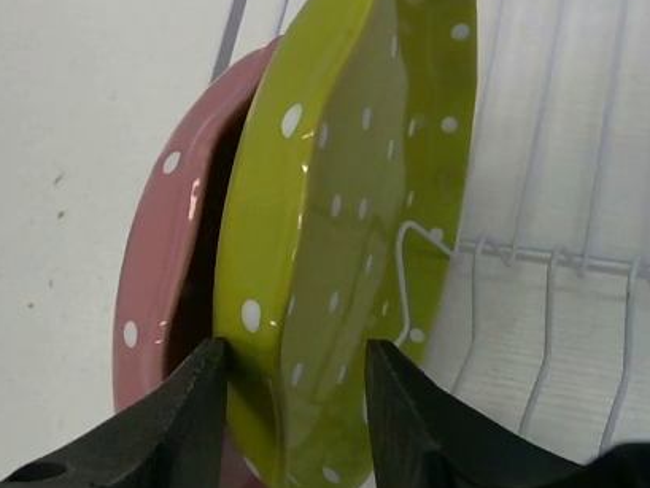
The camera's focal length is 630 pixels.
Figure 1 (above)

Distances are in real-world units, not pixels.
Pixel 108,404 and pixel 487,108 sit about 28 centimetres from each other.
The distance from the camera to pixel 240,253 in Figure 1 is 14 centimetres.
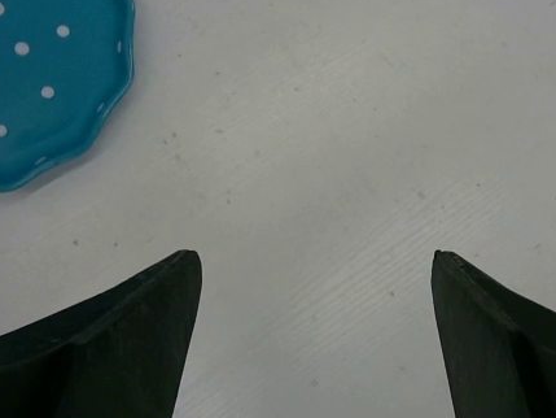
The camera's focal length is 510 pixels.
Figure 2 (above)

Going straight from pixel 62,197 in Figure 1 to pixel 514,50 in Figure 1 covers 30 centimetres.
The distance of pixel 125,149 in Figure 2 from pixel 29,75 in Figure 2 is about 7 centimetres.
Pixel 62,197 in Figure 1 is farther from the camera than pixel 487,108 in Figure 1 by 7 centimetres.
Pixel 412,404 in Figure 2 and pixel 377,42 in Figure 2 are 27 centimetres apart.
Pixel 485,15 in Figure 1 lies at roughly 36 centimetres from the camera.
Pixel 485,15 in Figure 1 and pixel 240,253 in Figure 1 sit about 28 centimetres from each other.
